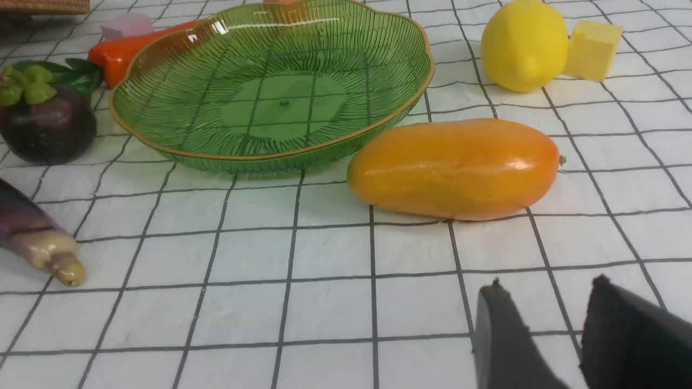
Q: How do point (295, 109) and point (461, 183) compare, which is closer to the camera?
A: Point (461, 183).
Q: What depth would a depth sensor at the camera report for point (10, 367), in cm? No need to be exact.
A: 25 centimeters.
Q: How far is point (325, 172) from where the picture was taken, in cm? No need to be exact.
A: 34 centimeters.
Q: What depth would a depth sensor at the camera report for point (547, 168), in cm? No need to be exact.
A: 26 centimeters.
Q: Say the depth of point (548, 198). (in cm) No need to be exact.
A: 30 centimeters.
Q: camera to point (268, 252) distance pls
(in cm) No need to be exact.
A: 29 centimeters.
